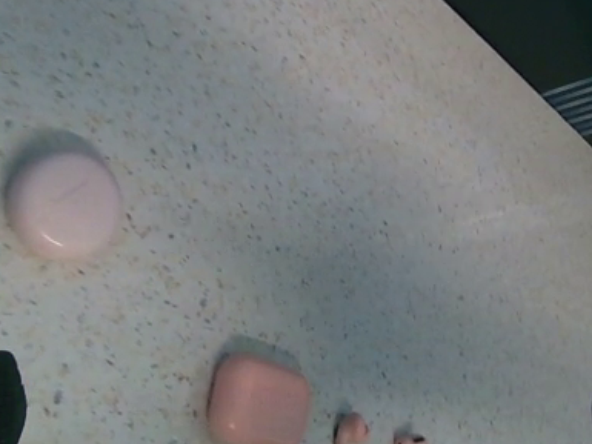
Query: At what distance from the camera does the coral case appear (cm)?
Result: 30.1 centimeters
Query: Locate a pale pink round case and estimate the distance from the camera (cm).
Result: (63,205), 25.3 centimeters
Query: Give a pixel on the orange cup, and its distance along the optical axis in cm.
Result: I can't tell, because I don't see any orange cup.
